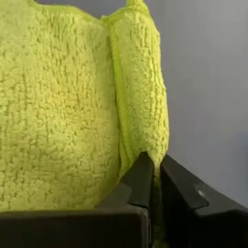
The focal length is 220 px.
What's the hand-relative offset to the towel at pixel (147, 146)? I need it in meters.
Move the gripper 0.004 m to the left, 0.012 m up and 0.003 m back.
